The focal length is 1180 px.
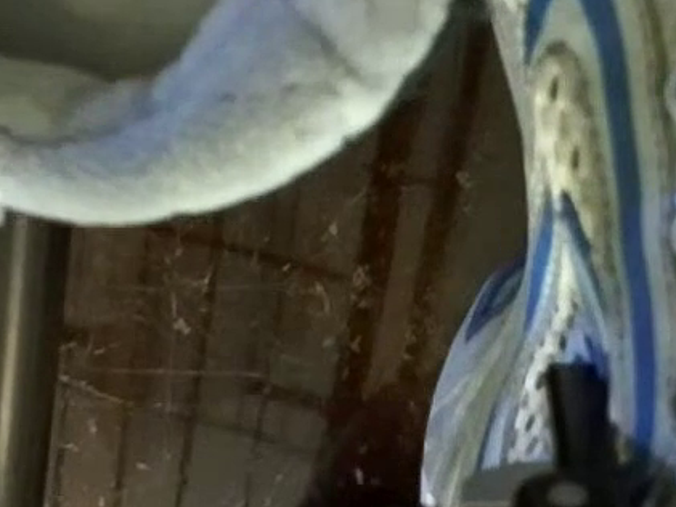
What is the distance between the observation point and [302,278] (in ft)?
1.105

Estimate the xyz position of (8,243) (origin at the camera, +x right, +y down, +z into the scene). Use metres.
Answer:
(-0.051, -0.002, 0.192)

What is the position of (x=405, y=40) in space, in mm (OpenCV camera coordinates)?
(7, -23, 126)

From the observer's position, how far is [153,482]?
36.9cm

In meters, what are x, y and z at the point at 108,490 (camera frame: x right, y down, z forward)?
(-0.070, 0.073, 0.375)

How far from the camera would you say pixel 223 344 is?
1.146 feet

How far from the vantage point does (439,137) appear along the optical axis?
314mm

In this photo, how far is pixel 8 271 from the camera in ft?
0.632

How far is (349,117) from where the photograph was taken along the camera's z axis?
5.03 inches

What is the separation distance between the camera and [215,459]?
1.185 feet

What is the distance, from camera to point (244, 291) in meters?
0.343

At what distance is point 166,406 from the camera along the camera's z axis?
1.183 ft
